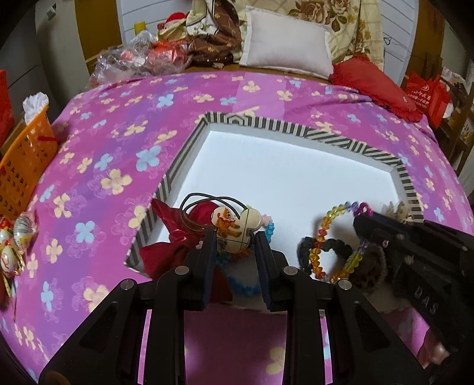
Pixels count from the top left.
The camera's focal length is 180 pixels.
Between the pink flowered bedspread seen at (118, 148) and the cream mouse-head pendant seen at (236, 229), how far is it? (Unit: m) 0.264 m
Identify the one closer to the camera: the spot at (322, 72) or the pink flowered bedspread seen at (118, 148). the pink flowered bedspread seen at (118, 148)
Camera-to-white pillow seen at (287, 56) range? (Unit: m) 0.553 m
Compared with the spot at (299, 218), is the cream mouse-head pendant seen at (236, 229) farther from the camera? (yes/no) no
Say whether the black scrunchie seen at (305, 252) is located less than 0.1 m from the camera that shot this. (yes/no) no
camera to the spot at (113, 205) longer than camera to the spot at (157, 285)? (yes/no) yes
